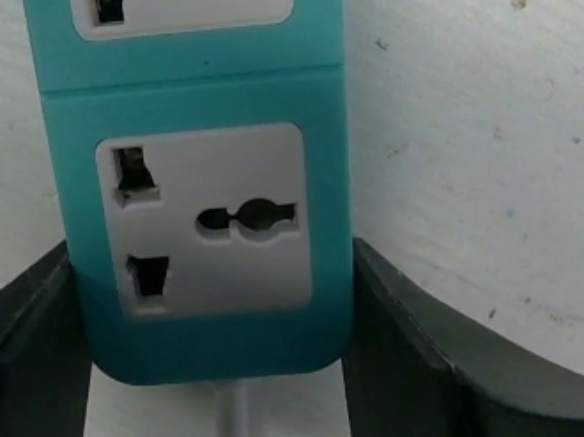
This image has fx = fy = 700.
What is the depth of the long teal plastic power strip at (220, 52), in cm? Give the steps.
Real size ≈ 4.8 cm
Endpoints: (34, 62), (343, 47)
Size in the image = √((343 - 34)² + (62 - 47)²) = 309 px
Depth = focal length · real size / size in the image = 700 · 4.8 / 309 = 10.9 cm
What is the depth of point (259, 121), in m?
0.111
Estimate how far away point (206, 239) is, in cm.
11.8
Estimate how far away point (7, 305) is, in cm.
10.2
